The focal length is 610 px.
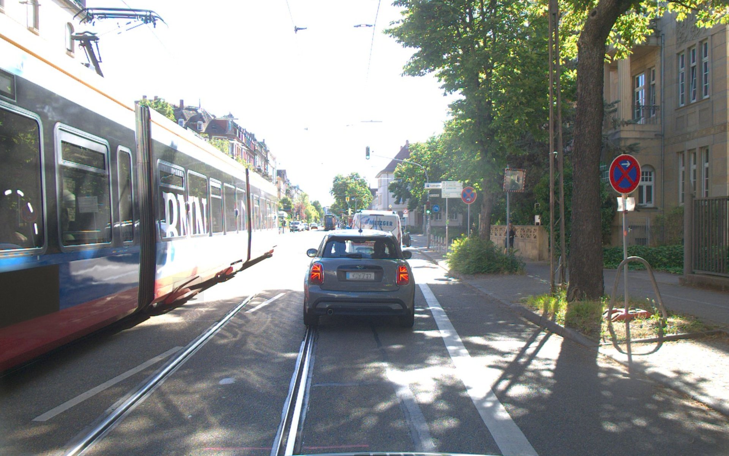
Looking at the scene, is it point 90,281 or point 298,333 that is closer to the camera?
point 90,281

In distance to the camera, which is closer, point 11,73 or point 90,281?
point 11,73

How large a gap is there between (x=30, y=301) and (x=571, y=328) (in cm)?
733

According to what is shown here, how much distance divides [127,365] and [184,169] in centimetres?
546

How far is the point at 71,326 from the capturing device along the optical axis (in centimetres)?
649

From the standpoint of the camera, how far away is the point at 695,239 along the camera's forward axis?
48.9ft

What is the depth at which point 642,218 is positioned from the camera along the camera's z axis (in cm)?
2715

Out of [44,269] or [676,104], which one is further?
[676,104]

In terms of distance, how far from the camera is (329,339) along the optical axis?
833 cm

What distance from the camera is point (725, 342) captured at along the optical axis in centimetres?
830

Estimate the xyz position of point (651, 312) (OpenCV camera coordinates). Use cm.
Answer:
(444, 133, 969)

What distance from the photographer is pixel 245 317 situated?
10.2m

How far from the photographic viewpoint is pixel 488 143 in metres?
20.3

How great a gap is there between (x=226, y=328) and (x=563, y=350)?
188 inches

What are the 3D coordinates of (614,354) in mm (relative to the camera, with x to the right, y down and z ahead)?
(3158, 1612, 7945)

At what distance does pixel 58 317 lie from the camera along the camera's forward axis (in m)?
6.18

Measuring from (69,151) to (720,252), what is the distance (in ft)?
46.6

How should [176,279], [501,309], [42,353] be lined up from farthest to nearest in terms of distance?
1. [501,309]
2. [176,279]
3. [42,353]

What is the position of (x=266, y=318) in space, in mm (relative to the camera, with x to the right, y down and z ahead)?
(-1713, 1470, 10093)

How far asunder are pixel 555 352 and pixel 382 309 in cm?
242

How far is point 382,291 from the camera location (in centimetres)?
892

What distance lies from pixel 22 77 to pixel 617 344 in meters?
7.84

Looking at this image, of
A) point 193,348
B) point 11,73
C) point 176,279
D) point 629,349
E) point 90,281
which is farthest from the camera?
point 176,279
